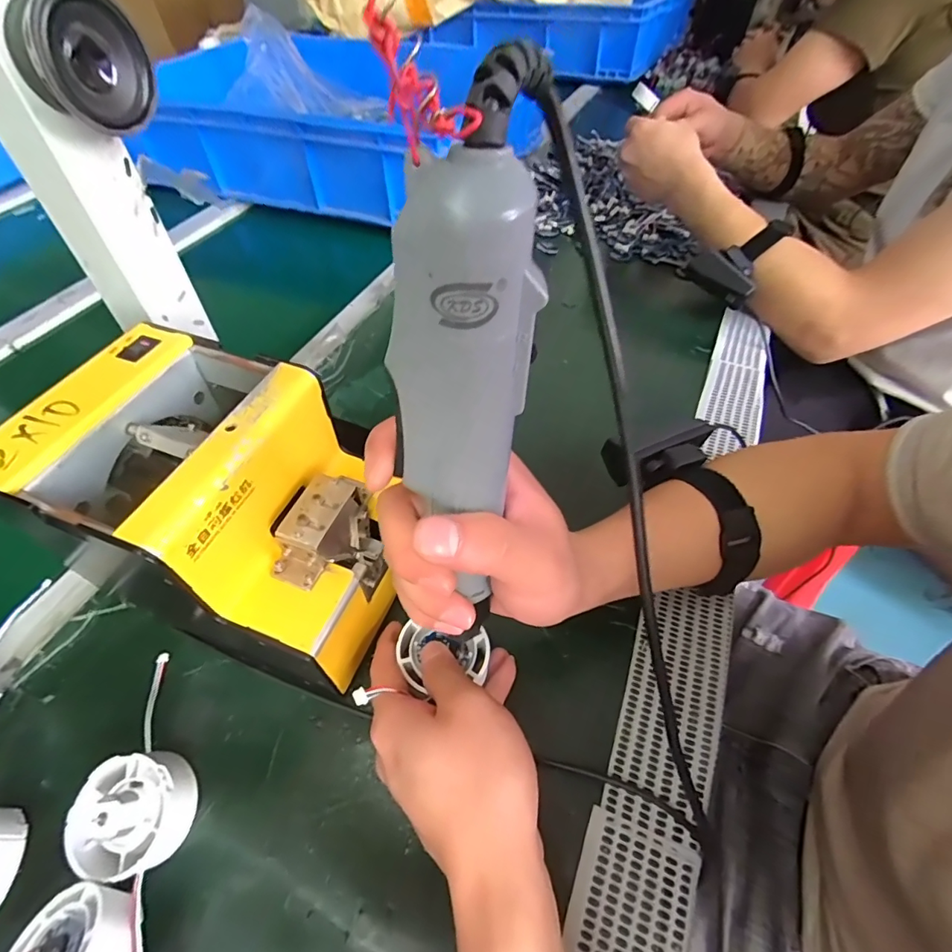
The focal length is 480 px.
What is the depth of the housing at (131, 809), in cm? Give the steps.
Opposite edges: (66, 817), (195, 817)
True size ≈ 6.7 cm
Apparent size = 195 - 66 = 129 px
Depth = focal length · true size / apparent size = 480 · 6.7 / 129 = 24.9 cm
